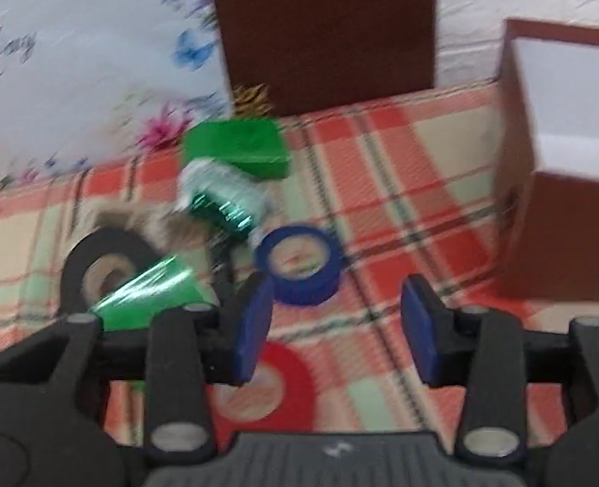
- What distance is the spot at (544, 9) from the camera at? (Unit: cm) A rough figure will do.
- 48cm
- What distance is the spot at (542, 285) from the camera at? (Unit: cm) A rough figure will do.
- 29cm
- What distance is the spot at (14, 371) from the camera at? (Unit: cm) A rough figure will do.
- 8cm
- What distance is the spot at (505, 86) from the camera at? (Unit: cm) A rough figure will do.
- 33cm
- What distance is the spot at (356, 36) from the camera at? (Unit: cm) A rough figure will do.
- 43cm
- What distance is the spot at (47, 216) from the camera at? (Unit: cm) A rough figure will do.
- 39cm
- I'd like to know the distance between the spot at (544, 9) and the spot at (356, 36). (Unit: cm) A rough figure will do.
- 23cm
